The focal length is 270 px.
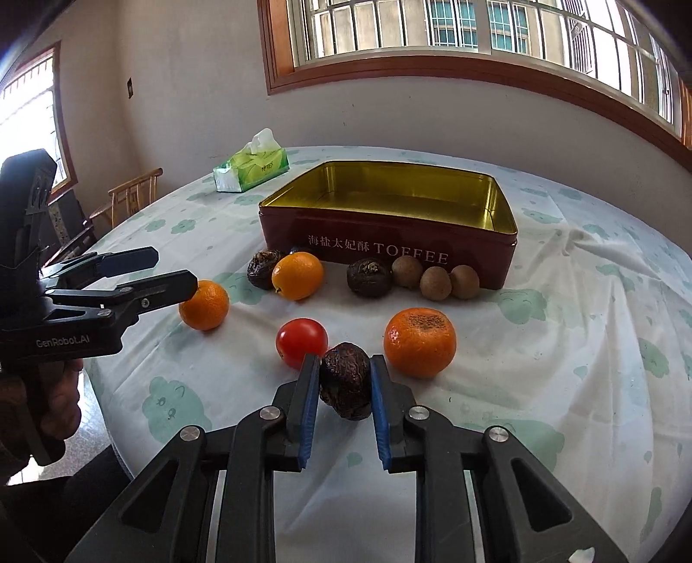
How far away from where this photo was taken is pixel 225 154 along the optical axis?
3.705ft

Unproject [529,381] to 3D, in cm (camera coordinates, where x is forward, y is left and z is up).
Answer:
(13.1, -11.6, -5.5)

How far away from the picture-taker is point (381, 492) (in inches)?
3.94

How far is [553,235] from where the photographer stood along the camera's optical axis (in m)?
0.250

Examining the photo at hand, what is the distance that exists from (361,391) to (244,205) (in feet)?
1.245

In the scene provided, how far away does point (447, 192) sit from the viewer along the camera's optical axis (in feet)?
1.071

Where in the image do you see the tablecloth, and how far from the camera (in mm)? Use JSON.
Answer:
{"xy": [562, 347], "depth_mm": 144}

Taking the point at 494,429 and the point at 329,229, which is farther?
the point at 329,229

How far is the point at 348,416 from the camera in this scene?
115 millimetres

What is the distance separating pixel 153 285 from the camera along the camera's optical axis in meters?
0.122

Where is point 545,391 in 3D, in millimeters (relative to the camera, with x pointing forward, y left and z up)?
(123, -125, -60)

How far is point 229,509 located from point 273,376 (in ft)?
0.392

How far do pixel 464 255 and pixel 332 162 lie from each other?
255 mm

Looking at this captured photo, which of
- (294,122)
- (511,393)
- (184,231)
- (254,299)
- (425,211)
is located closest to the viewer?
(511,393)

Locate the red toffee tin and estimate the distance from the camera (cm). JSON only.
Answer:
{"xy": [389, 243], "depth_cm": 20.9}

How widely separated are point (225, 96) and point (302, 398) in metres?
1.357

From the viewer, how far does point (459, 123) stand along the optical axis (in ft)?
1.852

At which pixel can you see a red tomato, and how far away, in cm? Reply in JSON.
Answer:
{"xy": [302, 337], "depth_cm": 14.9}

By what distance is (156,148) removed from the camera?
4.815 ft

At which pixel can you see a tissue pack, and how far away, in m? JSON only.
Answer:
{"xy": [252, 167], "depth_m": 0.438}

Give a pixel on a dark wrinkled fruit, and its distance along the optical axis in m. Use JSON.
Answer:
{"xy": [346, 380], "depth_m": 0.108}

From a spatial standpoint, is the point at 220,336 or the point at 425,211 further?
the point at 425,211
